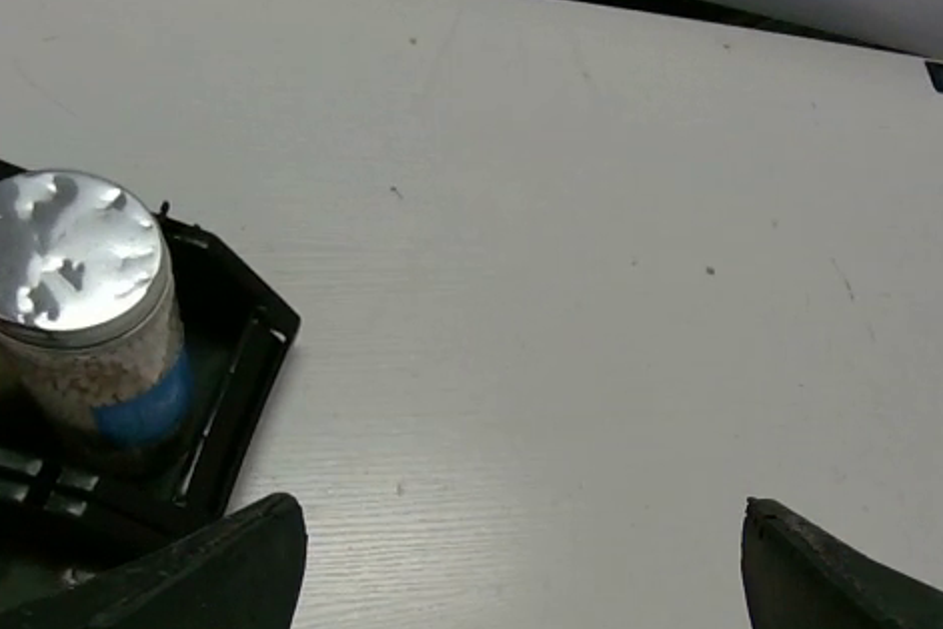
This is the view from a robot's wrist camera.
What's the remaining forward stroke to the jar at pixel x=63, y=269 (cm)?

About 10.2 centimeters.

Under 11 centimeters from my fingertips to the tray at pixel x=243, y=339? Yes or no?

no

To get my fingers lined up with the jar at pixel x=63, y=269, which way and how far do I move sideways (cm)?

About 14.1 centimeters to the left, I think.

